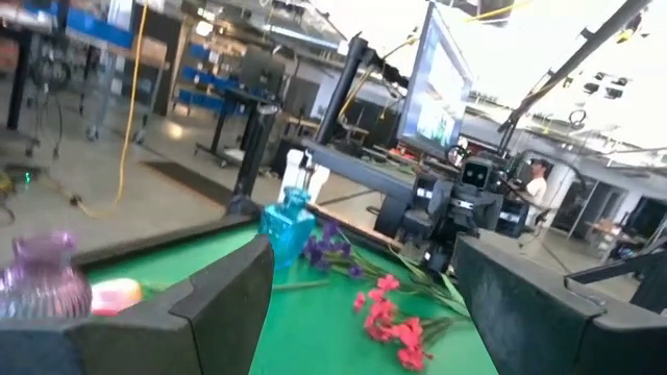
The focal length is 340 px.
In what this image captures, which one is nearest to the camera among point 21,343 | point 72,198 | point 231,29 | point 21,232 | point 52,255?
point 21,343

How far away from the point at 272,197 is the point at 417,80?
2803 mm

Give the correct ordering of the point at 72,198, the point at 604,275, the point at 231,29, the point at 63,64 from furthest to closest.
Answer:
the point at 231,29, the point at 63,64, the point at 72,198, the point at 604,275

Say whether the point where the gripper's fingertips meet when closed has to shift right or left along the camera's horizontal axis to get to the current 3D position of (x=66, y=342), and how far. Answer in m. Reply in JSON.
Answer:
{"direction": "left", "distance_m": 0.038}

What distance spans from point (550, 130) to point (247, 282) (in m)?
5.840

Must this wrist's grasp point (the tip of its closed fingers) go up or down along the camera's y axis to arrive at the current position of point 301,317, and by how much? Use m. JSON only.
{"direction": "down", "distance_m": 0.147}

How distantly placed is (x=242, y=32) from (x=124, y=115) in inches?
85.21

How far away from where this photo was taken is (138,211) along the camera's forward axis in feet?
7.876

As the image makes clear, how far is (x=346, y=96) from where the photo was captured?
3.960 ft

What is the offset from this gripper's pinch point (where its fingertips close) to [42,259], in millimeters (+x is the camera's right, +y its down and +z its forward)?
(-186, 22, 90)

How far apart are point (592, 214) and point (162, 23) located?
20.763ft

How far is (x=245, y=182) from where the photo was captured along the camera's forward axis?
102.47 inches

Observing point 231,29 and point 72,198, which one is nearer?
point 72,198

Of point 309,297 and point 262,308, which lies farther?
point 309,297

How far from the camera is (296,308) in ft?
1.492

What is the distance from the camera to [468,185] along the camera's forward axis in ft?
1.917

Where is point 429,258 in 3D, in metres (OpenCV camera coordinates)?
(0.204, 0.149, 0.739)

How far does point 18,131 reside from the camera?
273.5 centimetres

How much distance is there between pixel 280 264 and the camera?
543 millimetres

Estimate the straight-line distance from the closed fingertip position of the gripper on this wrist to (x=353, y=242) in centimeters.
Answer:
68.0

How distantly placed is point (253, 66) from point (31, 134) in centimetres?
233.5

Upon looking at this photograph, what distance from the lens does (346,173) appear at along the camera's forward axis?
1.129 meters

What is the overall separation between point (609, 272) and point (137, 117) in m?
4.690

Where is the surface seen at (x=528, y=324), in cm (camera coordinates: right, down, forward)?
(4.1, 2.9, 7.2)

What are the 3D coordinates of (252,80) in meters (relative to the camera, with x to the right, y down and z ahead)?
(-1.061, -1.395, 4.266)

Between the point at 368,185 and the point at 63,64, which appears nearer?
the point at 368,185

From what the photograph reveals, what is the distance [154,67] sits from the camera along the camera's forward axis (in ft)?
12.264
